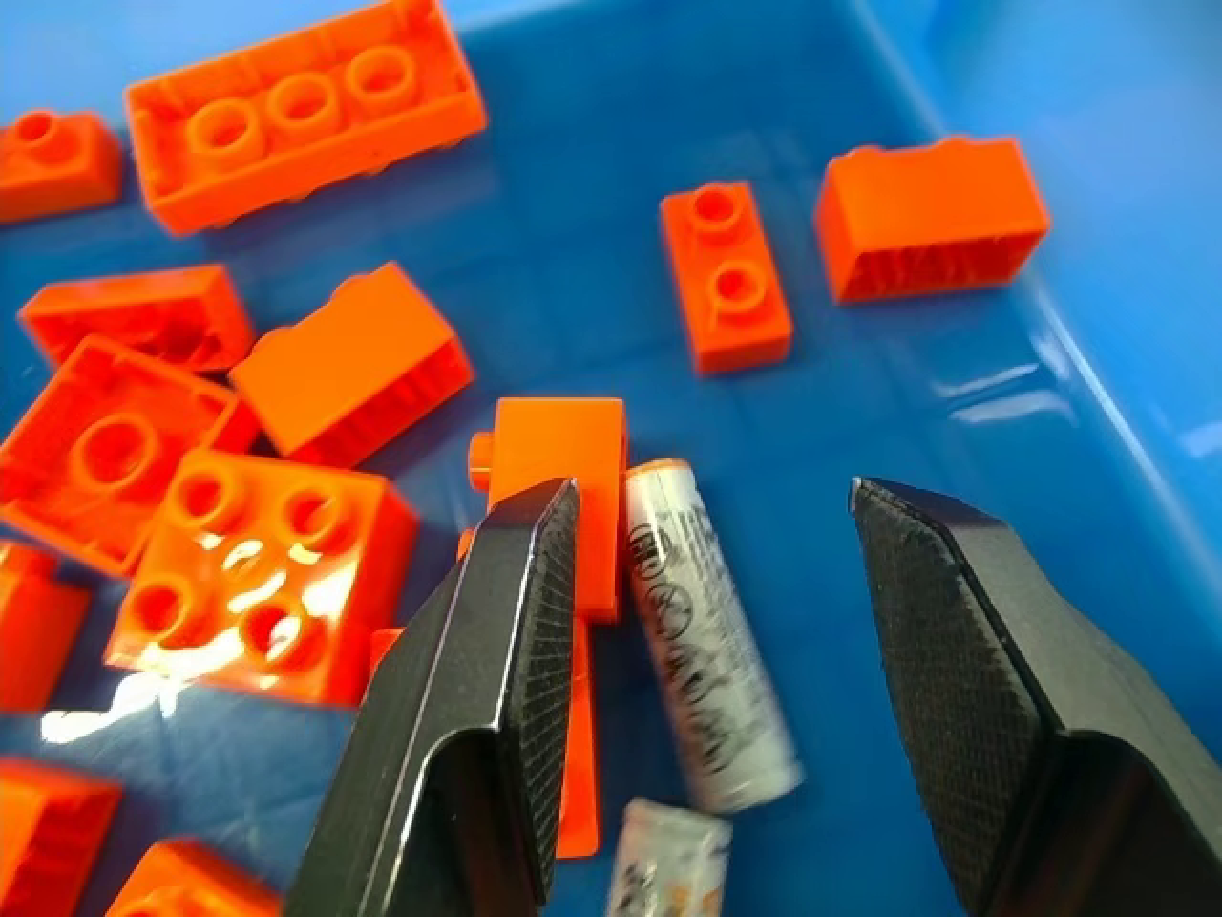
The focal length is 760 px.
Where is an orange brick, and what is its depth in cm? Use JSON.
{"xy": [273, 564], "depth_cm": 11.0}
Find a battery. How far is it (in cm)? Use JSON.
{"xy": [736, 746], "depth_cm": 10.7}
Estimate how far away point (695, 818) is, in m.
0.103
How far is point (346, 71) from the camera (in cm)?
15.0
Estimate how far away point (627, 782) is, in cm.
11.5
